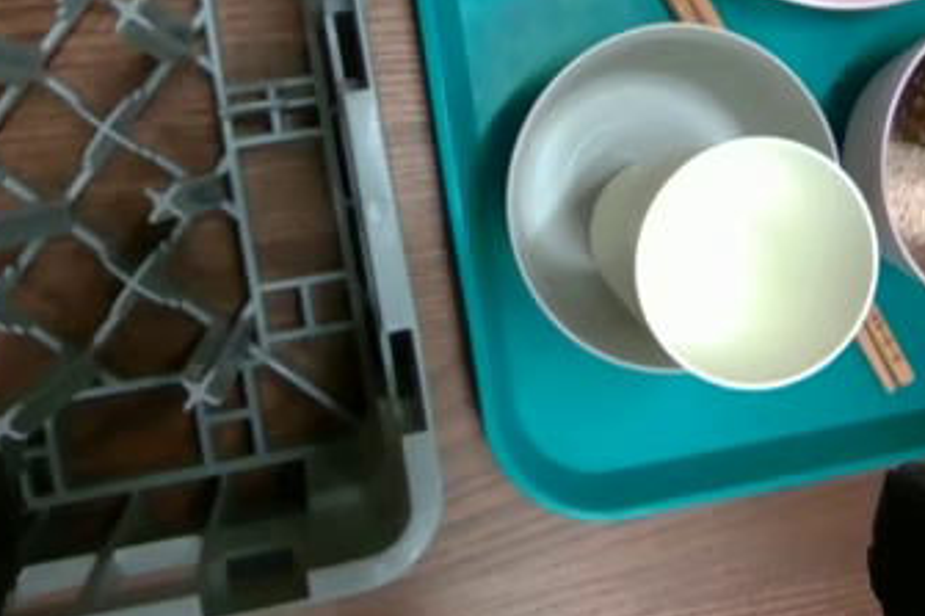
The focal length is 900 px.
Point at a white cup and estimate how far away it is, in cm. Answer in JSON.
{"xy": [752, 258], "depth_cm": 27.1}
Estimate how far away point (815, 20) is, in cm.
36.2
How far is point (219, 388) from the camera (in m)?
0.322
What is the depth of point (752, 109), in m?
0.334
